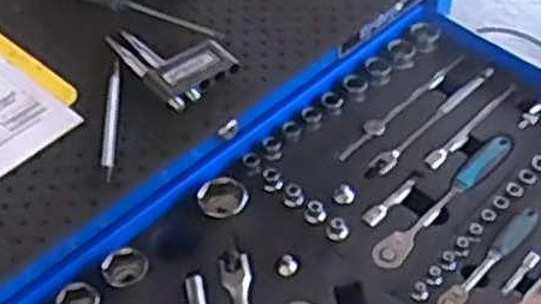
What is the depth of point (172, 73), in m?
0.71
